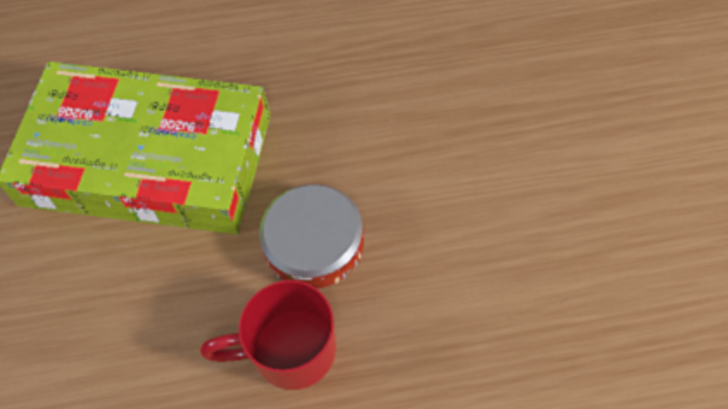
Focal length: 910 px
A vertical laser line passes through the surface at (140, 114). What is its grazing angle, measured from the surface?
90 degrees.
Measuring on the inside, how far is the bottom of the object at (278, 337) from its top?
5.5 centimeters.
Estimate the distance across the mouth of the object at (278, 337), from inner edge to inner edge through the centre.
6.8 centimeters.
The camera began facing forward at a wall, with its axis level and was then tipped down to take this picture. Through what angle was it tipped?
63 degrees.
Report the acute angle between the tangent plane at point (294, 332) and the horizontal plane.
0 degrees.
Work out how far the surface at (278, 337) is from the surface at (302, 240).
7.9 centimeters.
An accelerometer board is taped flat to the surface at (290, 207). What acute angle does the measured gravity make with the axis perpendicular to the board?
0 degrees.
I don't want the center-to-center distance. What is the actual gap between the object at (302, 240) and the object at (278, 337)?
1.5 centimeters.
